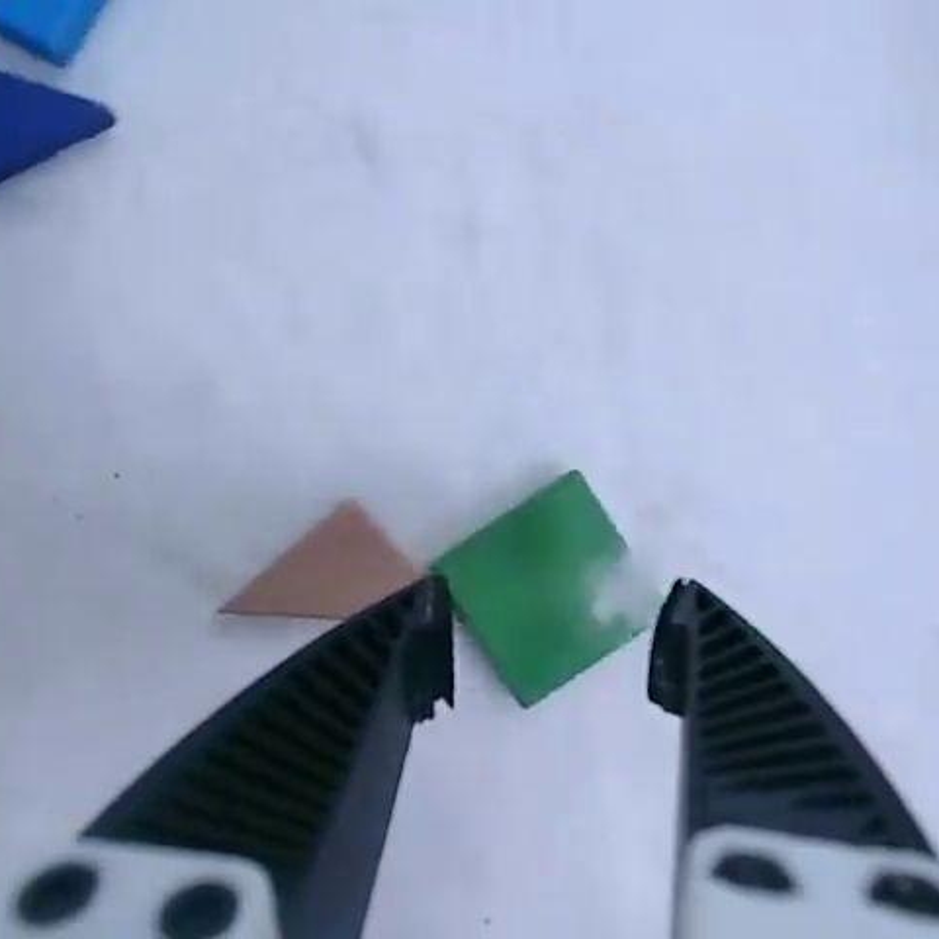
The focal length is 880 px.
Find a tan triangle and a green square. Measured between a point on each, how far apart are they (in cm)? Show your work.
Tan triangle: pixel (329, 564), depth ≈ 17.6 cm
Green square: pixel (538, 583), depth ≈ 17.8 cm
Difference in the image plane ≈ 4.2 cm
Depth difference = 17.8 - 17.6 = 0.2 cm
Straight-line distance = sqrt(difference in the image plane^2 + depth difference^2) = sqrt(4.2^2 + 0.2^2) = 4.2 cm
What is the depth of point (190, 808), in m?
0.084
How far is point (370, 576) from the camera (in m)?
0.176
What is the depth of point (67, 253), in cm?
17.9
